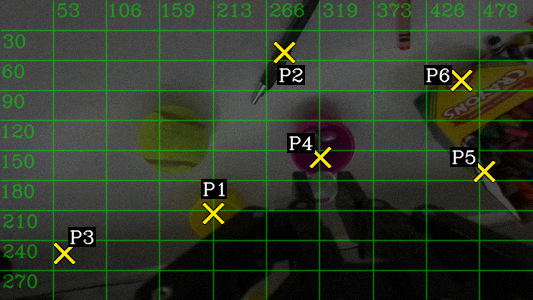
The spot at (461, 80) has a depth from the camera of 265 millimetres.
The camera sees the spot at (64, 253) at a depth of 407 millimetres.
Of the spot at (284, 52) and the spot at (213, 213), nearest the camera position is the spot at (284, 52).
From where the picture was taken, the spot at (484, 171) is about 214 millimetres away.
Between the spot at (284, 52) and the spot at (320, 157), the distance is 108 millimetres.
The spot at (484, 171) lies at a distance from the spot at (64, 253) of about 480 millimetres.
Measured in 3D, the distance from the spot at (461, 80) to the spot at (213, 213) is 278 millimetres.
